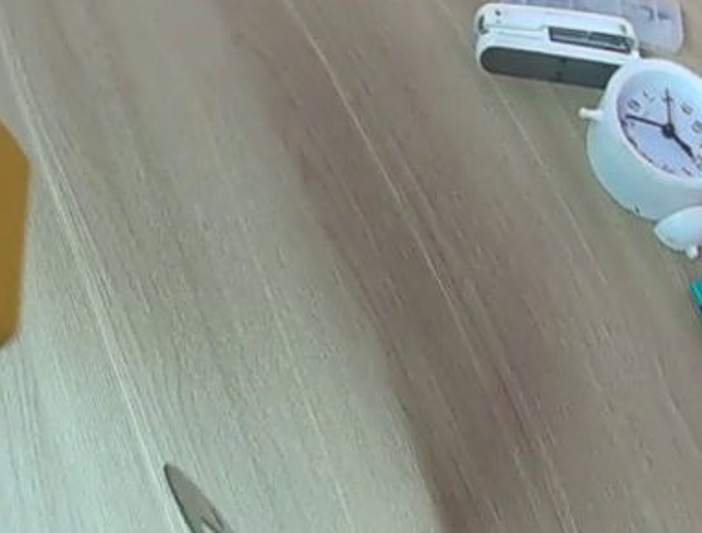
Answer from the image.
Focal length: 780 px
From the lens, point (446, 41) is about 18.6 inches away.
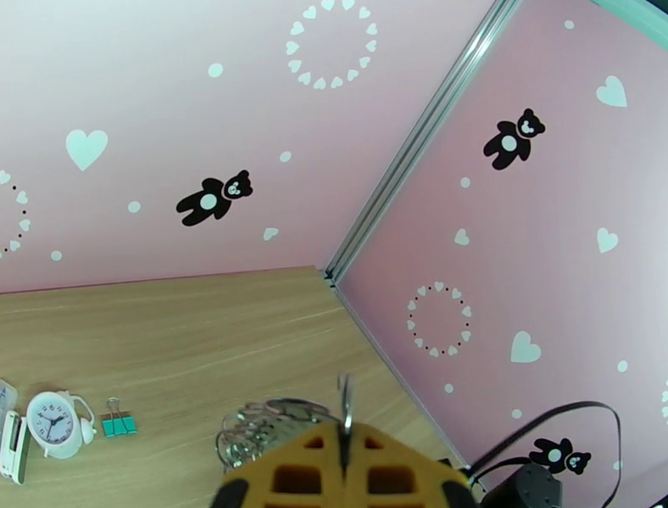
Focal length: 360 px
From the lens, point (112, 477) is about 12.7 inches away.
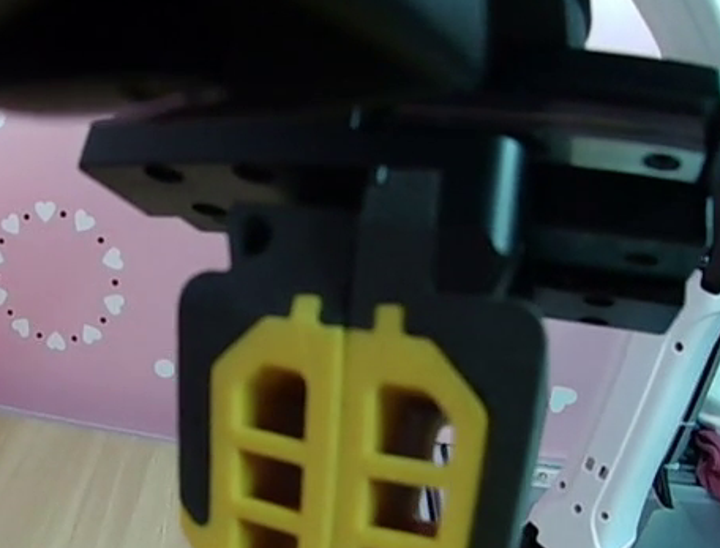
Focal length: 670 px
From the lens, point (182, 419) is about 3.6 inches away.
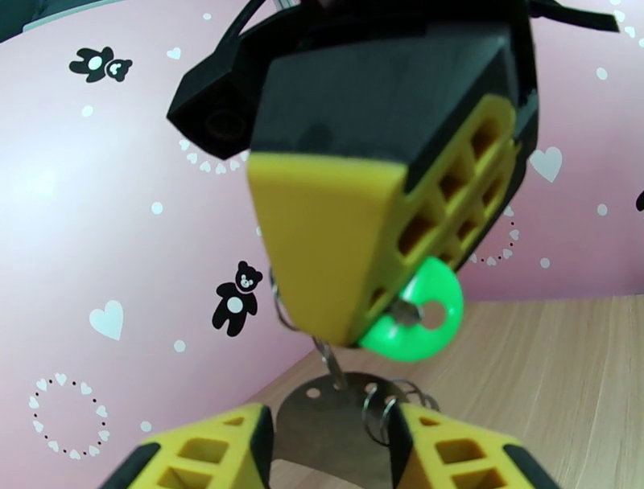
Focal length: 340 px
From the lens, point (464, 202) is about 2.5 inches away.
